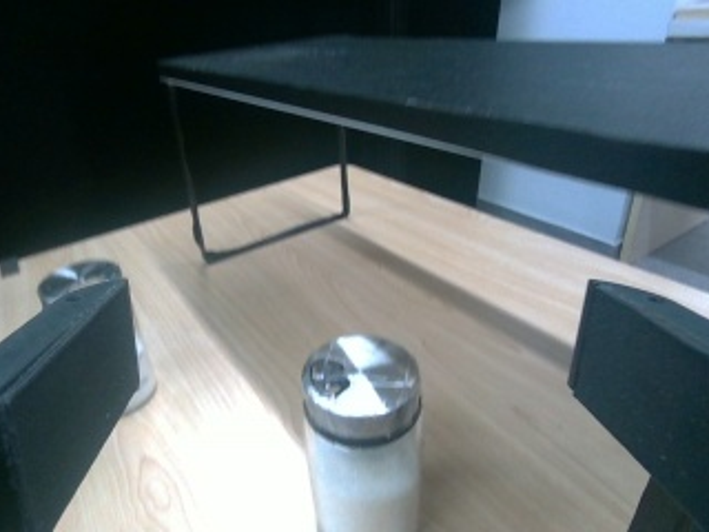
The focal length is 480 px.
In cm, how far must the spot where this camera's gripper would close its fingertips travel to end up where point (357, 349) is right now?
16.4

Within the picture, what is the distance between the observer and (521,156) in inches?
7.58

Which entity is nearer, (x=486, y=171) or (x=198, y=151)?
(x=198, y=151)

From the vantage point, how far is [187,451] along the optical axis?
355mm

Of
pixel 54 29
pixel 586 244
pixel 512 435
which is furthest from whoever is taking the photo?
pixel 586 244

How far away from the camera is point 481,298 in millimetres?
544

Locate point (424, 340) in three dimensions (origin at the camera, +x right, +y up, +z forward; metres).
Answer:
(0.066, -0.072, 0.478)

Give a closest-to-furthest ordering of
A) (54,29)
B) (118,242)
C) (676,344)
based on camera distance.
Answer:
(676,344) → (118,242) → (54,29)

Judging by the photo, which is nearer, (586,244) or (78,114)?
(78,114)

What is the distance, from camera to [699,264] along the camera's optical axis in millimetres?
1879

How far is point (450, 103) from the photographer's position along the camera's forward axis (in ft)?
0.74

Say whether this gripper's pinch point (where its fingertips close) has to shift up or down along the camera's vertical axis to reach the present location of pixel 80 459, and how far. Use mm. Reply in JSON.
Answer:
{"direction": "down", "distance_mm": 23}

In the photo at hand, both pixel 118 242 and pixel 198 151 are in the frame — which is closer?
pixel 118 242

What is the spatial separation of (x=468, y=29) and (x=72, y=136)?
4.499 ft

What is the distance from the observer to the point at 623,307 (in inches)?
3.70

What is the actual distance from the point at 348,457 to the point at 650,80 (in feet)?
0.77

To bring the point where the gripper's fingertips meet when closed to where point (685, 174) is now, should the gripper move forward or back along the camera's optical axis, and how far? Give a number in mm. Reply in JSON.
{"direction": "forward", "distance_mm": 35}

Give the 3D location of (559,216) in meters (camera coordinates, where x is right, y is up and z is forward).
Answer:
(0.811, 0.200, 2.006)

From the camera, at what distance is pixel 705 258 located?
1921 mm

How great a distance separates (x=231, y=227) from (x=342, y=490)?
0.53 meters

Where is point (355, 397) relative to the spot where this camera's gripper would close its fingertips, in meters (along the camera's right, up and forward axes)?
(0.002, -0.060, 0.133)

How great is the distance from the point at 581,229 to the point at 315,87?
1880 mm

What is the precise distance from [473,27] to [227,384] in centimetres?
169.8

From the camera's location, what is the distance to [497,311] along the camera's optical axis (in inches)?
20.47

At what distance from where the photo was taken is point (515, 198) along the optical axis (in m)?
2.13

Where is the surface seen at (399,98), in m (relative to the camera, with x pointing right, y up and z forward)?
(0.022, 0.085, 0.247)

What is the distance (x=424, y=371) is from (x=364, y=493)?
18.3cm
